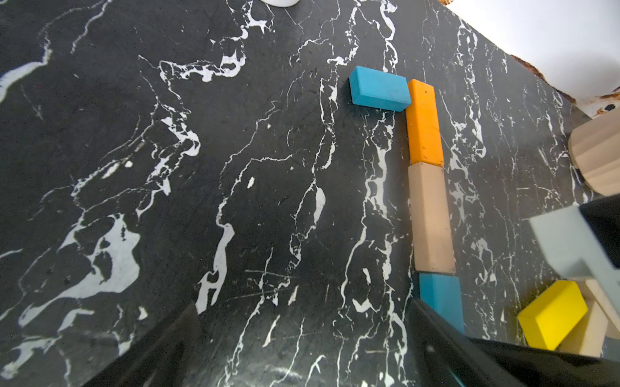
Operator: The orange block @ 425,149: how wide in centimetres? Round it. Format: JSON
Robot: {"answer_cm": 3}
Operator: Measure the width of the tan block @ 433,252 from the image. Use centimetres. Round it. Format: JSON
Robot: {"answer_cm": 3}
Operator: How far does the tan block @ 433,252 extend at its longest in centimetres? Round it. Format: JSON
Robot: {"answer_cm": 9}
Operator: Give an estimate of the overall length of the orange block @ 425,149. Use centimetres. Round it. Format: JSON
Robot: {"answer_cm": 9}
